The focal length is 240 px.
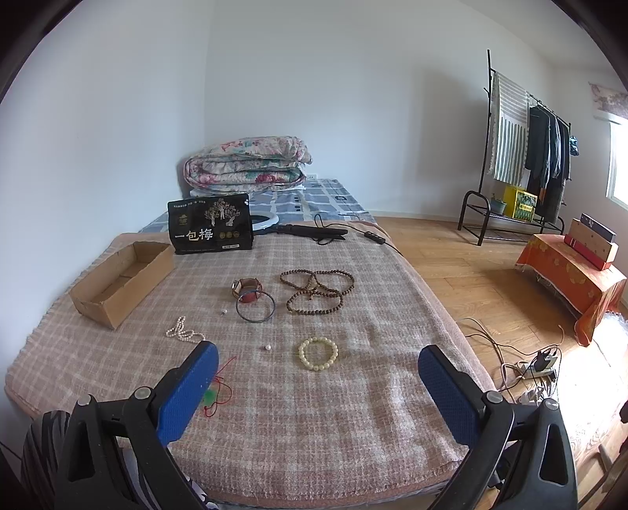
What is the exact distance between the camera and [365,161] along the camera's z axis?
1.715 m

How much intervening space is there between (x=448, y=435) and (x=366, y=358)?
0.164m

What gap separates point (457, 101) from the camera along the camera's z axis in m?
1.428

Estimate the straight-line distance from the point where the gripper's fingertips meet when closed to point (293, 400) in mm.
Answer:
189

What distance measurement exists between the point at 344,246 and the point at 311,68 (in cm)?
156.9

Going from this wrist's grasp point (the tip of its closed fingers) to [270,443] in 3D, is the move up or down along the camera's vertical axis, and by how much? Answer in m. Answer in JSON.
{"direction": "down", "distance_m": 0.154}

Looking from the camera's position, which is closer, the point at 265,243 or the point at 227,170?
the point at 265,243

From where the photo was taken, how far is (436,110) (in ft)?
4.884

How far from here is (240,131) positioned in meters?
1.506

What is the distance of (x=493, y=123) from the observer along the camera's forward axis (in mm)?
1200

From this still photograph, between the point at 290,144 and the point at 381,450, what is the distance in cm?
133.2

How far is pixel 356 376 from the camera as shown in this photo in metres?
0.306

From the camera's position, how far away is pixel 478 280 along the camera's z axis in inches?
44.49

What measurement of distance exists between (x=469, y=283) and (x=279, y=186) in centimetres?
118.8

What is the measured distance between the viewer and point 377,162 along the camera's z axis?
172.2cm

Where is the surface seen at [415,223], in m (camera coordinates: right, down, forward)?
(0.837, -0.411, 1.880)

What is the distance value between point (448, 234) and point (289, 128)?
1464mm

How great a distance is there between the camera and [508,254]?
1.454 meters

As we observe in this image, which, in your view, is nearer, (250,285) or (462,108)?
(250,285)

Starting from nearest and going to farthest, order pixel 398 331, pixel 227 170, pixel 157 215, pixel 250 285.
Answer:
pixel 398 331 → pixel 250 285 → pixel 157 215 → pixel 227 170

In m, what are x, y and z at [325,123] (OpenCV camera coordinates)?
(0.074, -1.098, 1.544)

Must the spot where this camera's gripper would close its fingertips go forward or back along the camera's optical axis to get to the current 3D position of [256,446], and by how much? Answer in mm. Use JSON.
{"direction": "forward", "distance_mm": 83}

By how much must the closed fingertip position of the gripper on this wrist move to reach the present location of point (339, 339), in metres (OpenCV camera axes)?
(0.036, 0.067, 0.234)

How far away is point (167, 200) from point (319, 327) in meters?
1.169

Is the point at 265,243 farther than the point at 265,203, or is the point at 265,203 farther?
the point at 265,203

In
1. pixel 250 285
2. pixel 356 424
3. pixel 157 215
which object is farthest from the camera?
pixel 157 215

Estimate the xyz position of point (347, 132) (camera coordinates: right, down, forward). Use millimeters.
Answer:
(237, -1054, 1587)
